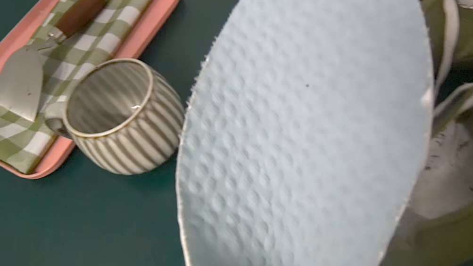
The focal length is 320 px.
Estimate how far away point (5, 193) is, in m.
0.364
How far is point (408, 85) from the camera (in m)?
0.077
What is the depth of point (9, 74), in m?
0.410
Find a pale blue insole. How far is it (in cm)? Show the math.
Location: (303, 124)
Opposite edges: (176, 173), (400, 212)
Apparent size = √((400 − 176)² + (212 − 173)²) = 227 px
Physical size ≈ 5.6 cm
Distance from the camera = focal length × physical size / apparent size = 320 × 5.6 / 227 = 7.9 cm
